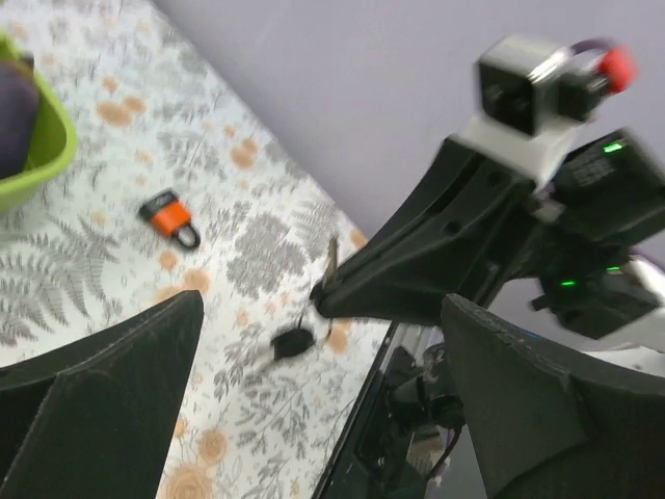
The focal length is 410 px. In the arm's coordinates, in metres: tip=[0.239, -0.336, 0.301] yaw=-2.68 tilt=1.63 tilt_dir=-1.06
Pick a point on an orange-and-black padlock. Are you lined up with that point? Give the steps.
Orange-and-black padlock: pixel (162, 212)
Going straight down, the gripper lands at: (92, 475)
Error right in the image ≈ -0.033 m, after correcting for the viewing angle (in raw pixels, the point is right of the landing spot)
Error up in the image ≈ 0.253 m
Image right, in the arm's axes = (cos(yaw), sin(yaw)) = (cos(-2.68), sin(-2.68)) = (-0.895, -0.445)
Image up, in the arm's axes = (-sin(yaw), cos(yaw)) = (0.445, -0.895)
Move = error right × image right + error up × image up = -0.033 × (-0.895, -0.445) + 0.253 × (0.445, -0.895) = (0.142, -0.212) m
Target = tip + move = (0.239, -0.336) + (0.142, -0.212) = (0.381, -0.548) m
Length of the move = √(0.142² + (-0.212)²) = 0.255 m
Lined up (within 0.02 m)? 0.255 ≥ 0.02, so no
